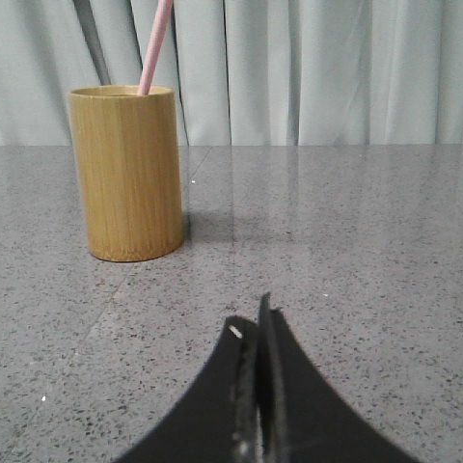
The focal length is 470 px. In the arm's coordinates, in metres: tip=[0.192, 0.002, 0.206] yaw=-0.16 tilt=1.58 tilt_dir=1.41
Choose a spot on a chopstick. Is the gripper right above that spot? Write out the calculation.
Chopstick: pixel (155, 43)
Where the gripper would land: below the picture
Error right in the picture ~ -0.063 m
Error up in the picture ~ 0.247 m
Picture right, in the arm's axes = (cos(yaw), sin(yaw)) = (cos(-0.16), sin(-0.16)) = (0.987, -0.159)
Picture up, in the arm's axes = (-sin(yaw), cos(yaw)) = (0.159, 0.987)
Move = error right * picture right + error up * picture up = -0.063 * (0.987, -0.159) + 0.247 * (0.159, 0.987) = (-0.023, 0.254) m
Target = tip + move = (0.192, 0.002) + (-0.023, 0.254) = (0.169, 0.256) m
Length of the move = sqrt((-0.023)**2 + 0.254**2) = 0.255 m
Lined up (within 0.02 m)? 0.255 >= 0.02, so no
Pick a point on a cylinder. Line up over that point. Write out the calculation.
Cylinder: pixel (128, 174)
Where the gripper would land: below the picture
Error right in the picture ~ -0.095 m
Error up in the picture ~ 0.246 m
Picture right, in the arm's axes = (cos(yaw), sin(yaw)) = (cos(-0.16), sin(-0.16)) = (0.987, -0.159)
Picture up, in the arm's axes = (-sin(yaw), cos(yaw)) = (0.159, 0.987)
Move = error right * picture right + error up * picture up = -0.095 * (0.987, -0.159) + 0.246 * (0.159, 0.987) = (-0.055, 0.258) m
Target = tip + move = (0.192, 0.002) + (-0.055, 0.258) = (0.137, 0.260) m
Length of the move = sqrt((-0.055)**2 + 0.258**2) = 0.264 m
Lined up already (within 0.02 m)? 0.264 >= 0.02, so no
